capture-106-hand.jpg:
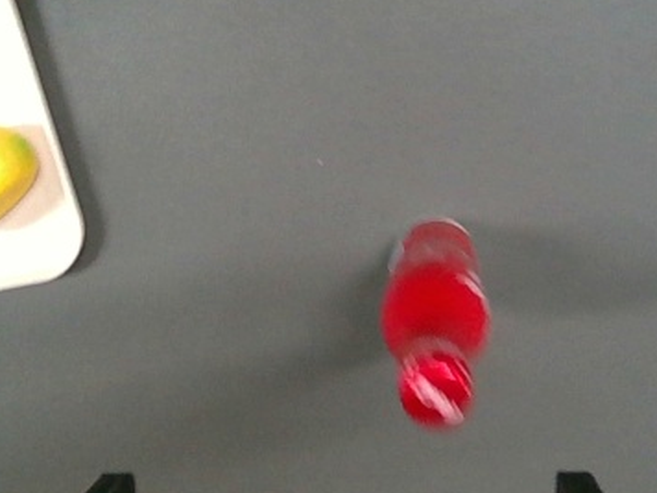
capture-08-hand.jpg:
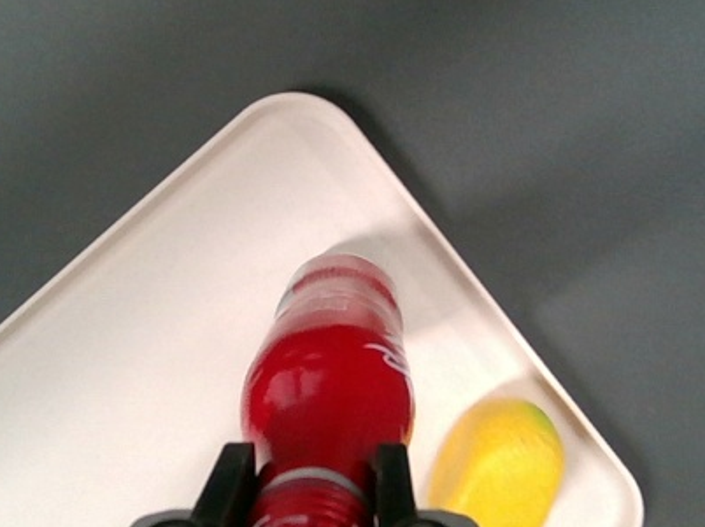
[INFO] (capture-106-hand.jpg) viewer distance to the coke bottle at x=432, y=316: 0.301 m
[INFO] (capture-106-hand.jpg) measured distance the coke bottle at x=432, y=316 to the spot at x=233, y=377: 0.199 m
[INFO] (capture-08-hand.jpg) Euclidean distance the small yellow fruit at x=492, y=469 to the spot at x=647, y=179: 0.138 m
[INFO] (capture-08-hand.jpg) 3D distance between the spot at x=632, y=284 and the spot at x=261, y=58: 0.188 m
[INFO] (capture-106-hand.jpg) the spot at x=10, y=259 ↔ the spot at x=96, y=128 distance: 0.101 m
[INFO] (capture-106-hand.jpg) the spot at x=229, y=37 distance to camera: 0.406 m
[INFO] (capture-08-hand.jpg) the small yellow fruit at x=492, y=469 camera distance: 0.276 m
